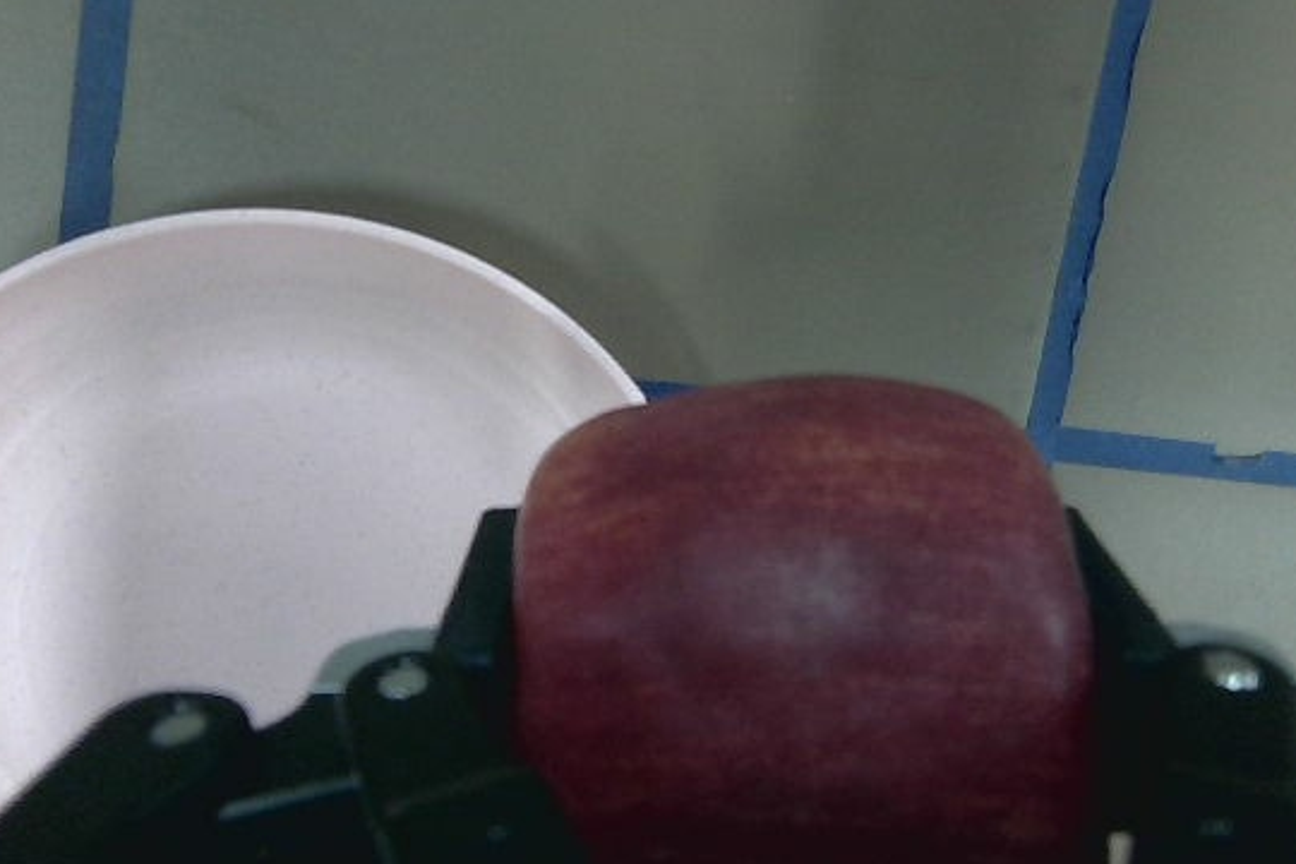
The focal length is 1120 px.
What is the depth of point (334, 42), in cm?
25.2
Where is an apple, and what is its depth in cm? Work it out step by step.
Pixel: (805, 620)
Opposite edges: (514, 625), (1088, 625)
Apparent size = 1088 - 514 = 574 px
True size ≈ 6.2 cm
Depth = focal length · true size / apparent size = 1120 · 6.2 / 574 = 12.1 cm
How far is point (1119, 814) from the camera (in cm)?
11.6
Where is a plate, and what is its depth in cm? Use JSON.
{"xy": [217, 440], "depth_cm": 25.3}
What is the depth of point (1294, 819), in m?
0.081
